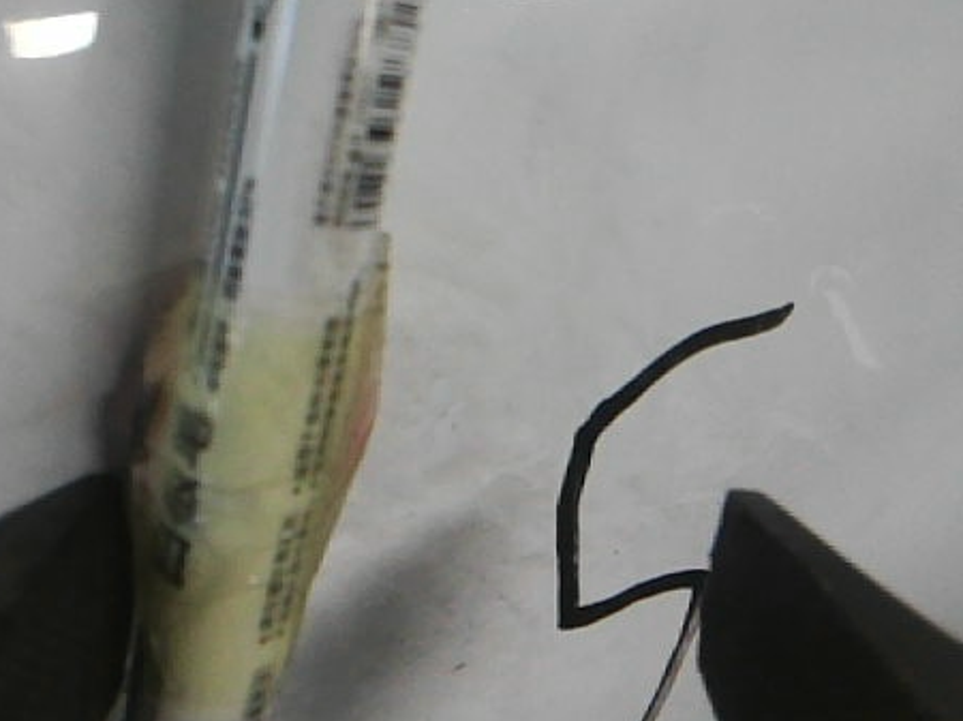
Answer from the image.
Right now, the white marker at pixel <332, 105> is 0.06 meters from the gripper tips.
